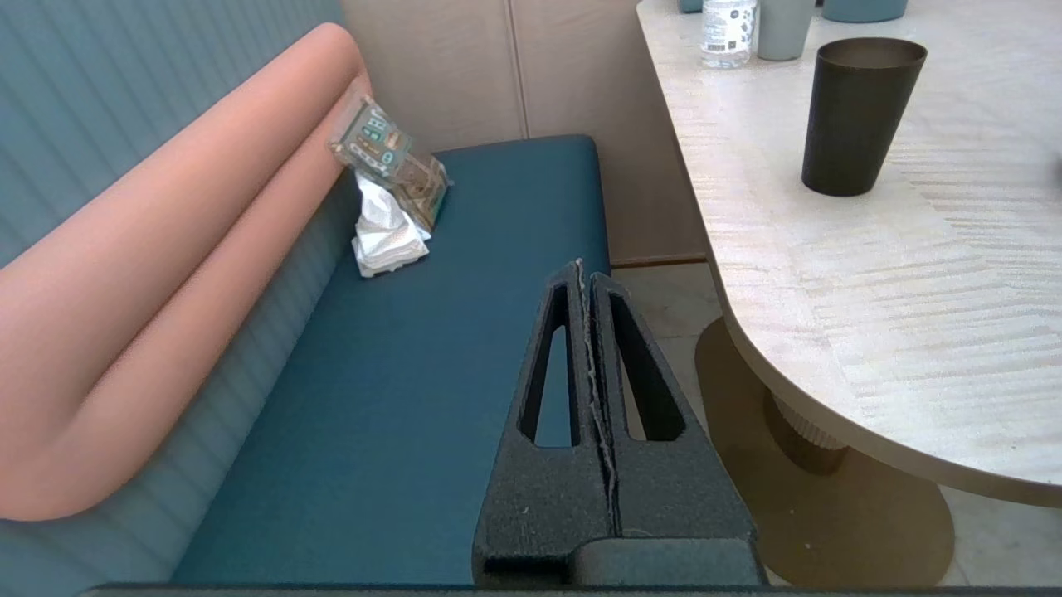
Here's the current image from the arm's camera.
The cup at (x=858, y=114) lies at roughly 0.437m from the camera.
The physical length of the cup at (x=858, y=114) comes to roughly 0.133m.
